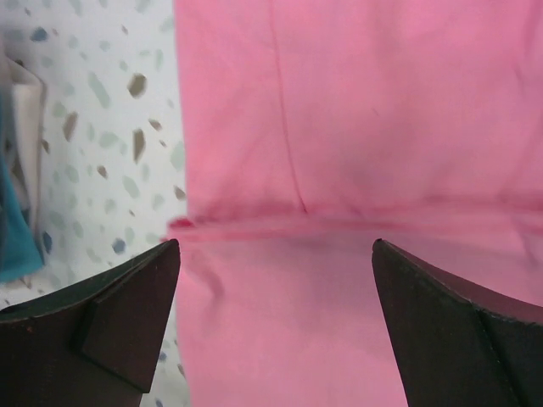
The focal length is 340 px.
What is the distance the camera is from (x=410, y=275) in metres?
0.107

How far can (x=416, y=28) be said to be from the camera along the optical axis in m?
0.187

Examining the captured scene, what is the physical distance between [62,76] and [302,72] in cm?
20.9

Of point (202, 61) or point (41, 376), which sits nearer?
point (41, 376)

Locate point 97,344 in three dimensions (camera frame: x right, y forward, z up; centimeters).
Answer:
(-4.4, 8.1, -3.3)

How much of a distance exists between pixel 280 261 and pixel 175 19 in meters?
0.187

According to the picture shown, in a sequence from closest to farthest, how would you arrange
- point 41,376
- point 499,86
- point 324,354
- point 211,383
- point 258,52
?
point 41,376 → point 499,86 → point 258,52 → point 324,354 → point 211,383

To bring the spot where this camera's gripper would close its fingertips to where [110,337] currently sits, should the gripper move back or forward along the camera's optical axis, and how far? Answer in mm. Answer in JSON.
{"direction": "back", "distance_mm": 62}

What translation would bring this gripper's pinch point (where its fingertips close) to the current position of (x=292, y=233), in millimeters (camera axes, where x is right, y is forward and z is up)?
(11, 83, 1)

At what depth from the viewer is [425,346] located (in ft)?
0.315

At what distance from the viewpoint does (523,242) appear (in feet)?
0.613

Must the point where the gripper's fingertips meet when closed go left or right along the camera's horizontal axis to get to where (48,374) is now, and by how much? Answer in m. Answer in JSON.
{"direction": "left", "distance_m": 0.044}

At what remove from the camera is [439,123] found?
0.191 m

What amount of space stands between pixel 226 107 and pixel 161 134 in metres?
0.059

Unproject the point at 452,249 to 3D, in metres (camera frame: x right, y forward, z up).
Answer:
(0.105, 0.200, -0.025)

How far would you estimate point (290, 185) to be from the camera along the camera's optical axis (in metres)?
0.227

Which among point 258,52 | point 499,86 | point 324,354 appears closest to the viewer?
point 499,86

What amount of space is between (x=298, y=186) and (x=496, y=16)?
0.143 m

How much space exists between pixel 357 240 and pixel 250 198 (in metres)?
0.079

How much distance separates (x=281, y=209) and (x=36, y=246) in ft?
0.843

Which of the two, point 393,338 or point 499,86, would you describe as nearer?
point 393,338

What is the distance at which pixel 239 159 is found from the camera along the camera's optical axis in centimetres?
23.6

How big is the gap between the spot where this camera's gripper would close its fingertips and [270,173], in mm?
91

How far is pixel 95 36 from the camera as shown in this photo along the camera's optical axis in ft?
0.851

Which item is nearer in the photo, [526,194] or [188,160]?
[526,194]

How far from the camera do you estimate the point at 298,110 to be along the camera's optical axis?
0.217 meters

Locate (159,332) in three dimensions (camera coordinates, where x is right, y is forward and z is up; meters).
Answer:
(-0.044, 0.123, -0.046)
